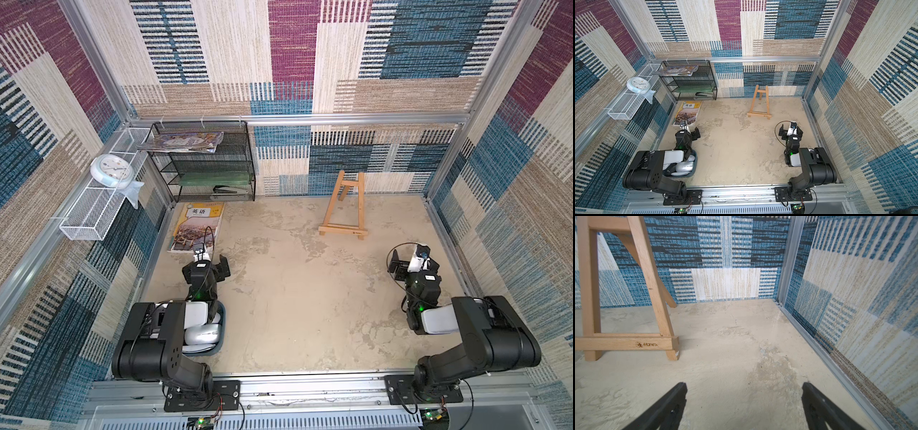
How far apart are the jaw tips and the easel at 630,343? Use cm. approx. 22.9 cm
